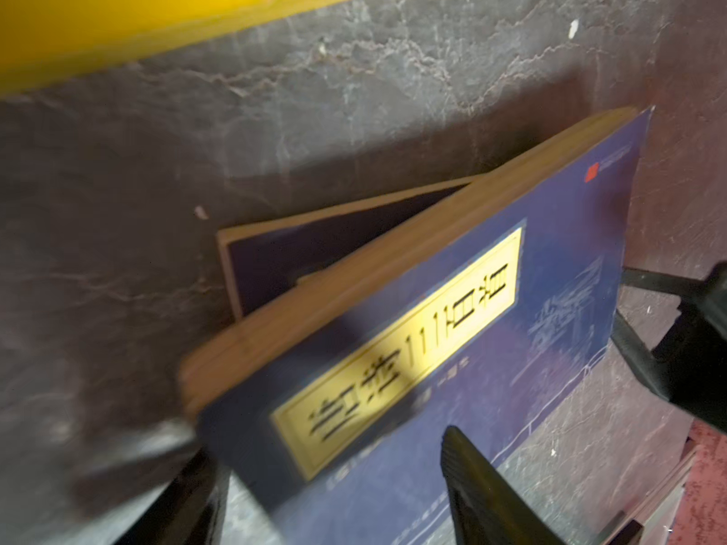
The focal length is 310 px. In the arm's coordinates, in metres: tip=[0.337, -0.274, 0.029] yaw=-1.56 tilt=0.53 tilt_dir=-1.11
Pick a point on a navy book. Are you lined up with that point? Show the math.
Navy book: at (475, 341)
Going straight down, the gripper lands at: (334, 448)
Error right in the picture ≈ 0.049 m
Error up in the picture ≈ 0.025 m
Picture right, in the arm's axes = (cos(yaw), sin(yaw)) = (cos(-1.56), sin(-1.56)) = (0.011, -1.000)
Picture up, in the arm's axes = (-sin(yaw), cos(yaw)) = (1.000, 0.011)
Move = error right × picture right + error up × picture up = 0.049 × (0.011, -1.000) + 0.025 × (1.000, 0.011) = (0.026, -0.049) m
New position = tip + move = (0.337, -0.274) + (0.026, -0.049) = (0.363, -0.323) m
Distance to move = √(0.026² + (-0.049)²) = 0.055 m
Lined up (within 0.02 m)? 0.055 ≥ 0.02, so no
